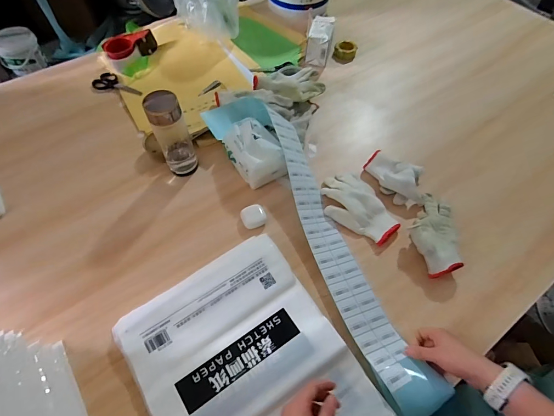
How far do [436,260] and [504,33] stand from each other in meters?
0.866

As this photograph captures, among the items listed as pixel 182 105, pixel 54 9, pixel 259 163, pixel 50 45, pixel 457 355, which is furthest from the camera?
pixel 50 45

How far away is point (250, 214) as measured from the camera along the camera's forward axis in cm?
64.8

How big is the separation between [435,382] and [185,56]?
0.953m

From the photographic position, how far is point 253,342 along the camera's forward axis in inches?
20.48

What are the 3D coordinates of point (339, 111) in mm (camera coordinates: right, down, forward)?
(171, -266, 865)

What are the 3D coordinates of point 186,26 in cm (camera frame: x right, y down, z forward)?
(-26.2, -52.8, 91.4)

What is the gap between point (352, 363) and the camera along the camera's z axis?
1.602 feet

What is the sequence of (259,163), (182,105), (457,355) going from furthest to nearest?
(182,105)
(259,163)
(457,355)

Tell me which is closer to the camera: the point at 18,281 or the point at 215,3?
the point at 18,281

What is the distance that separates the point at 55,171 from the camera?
2.341ft

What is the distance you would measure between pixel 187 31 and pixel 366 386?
3.300 ft

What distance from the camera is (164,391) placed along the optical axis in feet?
1.580

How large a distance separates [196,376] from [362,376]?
257mm

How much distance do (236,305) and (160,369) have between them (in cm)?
15.0

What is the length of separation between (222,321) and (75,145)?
0.567 metres

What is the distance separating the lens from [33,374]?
0.435 m

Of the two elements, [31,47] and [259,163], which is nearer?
[259,163]

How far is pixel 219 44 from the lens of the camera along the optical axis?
0.904 m

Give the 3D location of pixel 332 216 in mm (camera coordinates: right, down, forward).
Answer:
(115, 18, 655)

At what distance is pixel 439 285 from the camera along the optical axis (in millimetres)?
589

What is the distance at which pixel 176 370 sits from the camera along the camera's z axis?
496 mm

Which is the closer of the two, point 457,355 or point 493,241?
point 457,355
